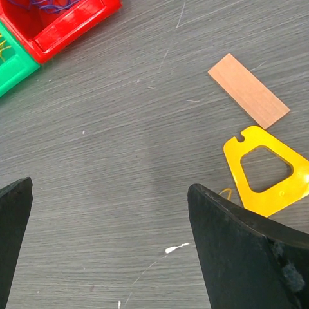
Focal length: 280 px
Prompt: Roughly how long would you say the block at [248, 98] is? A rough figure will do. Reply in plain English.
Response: It's 0.07 metres long.

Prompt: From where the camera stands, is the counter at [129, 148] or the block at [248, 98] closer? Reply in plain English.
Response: The block is nearer.

